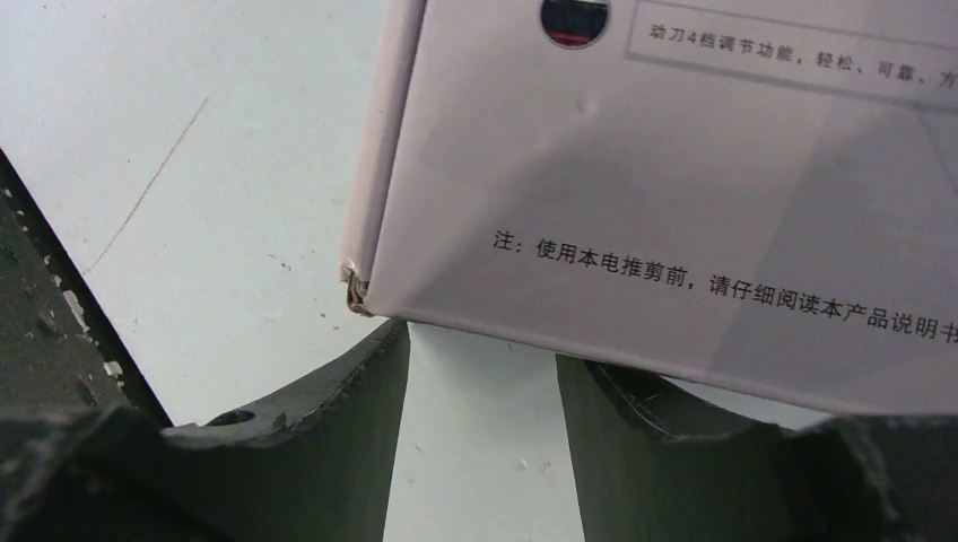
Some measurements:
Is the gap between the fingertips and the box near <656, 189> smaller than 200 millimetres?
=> yes
